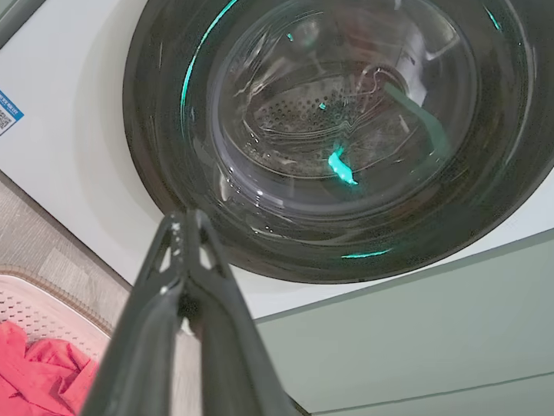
Pixel <111, 15> closer than pixel <41, 109>?
A) Yes B) No
A
Pixel <148, 329> closer than pixel <271, 11>?
A) No B) Yes
B
Pixel <53, 32> closer than pixel <286, 148>?
A) Yes B) No
A
What distance is pixel <307, 6> from the camera at?
A) 37.7 centimetres B) 62.7 centimetres
A
What is the true 3D distance from pixel <286, 148> to pixel <41, 109>?
A) 84.5 centimetres B) 33.0 centimetres C) 52.8 centimetres
B
Length of the straight line joining pixel <271, 11> and pixel <111, 15>?
A) 5.5 centimetres B) 3.1 centimetres C) 17.1 centimetres D) 9.7 centimetres
C
Give me the direct distance from pixel <148, 329> to pixel <307, 6>.
A) 80.2 centimetres B) 38.7 centimetres
B
